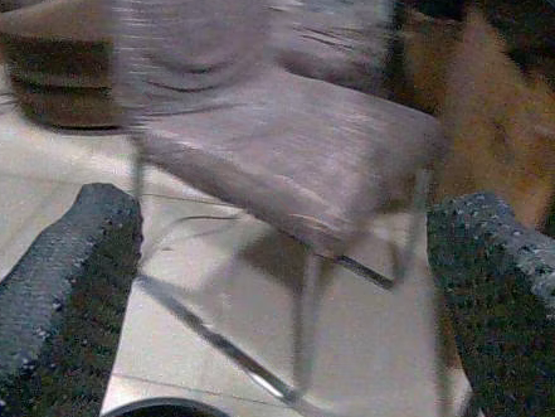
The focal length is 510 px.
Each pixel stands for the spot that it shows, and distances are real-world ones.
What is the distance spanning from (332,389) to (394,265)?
34.9 cm

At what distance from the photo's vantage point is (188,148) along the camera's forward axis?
0.765 metres

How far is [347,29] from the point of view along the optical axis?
1211 millimetres

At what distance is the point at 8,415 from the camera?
0.180ft

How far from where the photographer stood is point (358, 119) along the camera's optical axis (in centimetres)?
84.7

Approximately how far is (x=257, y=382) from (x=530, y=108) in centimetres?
62.6

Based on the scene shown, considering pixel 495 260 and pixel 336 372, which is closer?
pixel 495 260

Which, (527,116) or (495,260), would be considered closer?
(495,260)

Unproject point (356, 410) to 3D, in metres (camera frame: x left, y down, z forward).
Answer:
(-0.132, 0.339, 0.907)

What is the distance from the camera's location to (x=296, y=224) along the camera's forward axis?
0.661m

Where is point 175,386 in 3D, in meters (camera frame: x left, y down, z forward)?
(0.180, 0.309, 0.918)

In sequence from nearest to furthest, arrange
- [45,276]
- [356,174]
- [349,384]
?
[45,276] → [356,174] → [349,384]

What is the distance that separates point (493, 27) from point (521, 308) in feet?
3.362

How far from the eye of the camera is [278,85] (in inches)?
37.02

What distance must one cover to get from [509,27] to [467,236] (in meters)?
0.990

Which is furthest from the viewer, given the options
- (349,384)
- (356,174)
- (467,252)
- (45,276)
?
(349,384)

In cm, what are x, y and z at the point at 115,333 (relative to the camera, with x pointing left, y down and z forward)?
(2.8, 2.1, 8.8)

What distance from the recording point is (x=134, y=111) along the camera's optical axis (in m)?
0.813

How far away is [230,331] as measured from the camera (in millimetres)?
1015

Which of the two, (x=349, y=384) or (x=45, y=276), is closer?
(x=45, y=276)

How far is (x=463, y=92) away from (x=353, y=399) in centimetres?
66.7

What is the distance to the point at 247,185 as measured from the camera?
69.8 centimetres

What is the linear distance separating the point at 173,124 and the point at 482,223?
2.509 ft
